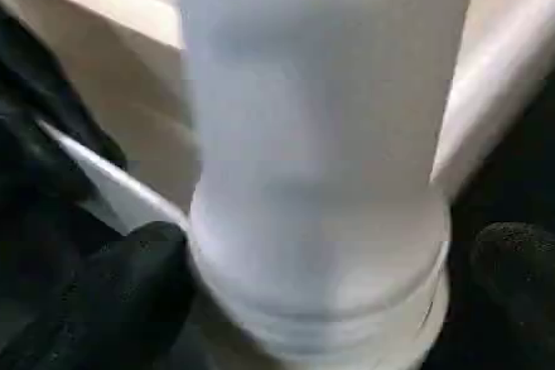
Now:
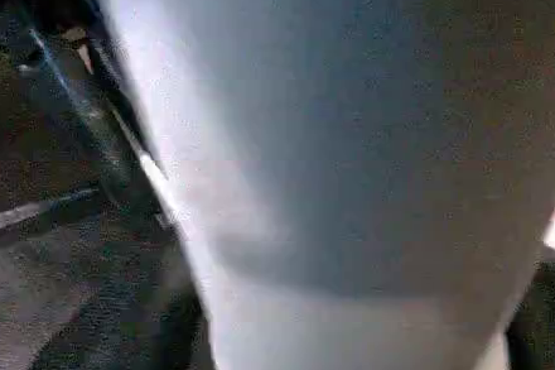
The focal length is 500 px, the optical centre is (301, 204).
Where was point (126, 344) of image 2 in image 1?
on the gripper
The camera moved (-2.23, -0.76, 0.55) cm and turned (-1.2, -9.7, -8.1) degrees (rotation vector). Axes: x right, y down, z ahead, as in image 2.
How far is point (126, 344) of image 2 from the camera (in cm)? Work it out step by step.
In image 1: it moves with the camera, so can't triangulate
Depth by eye: about 7.1 cm
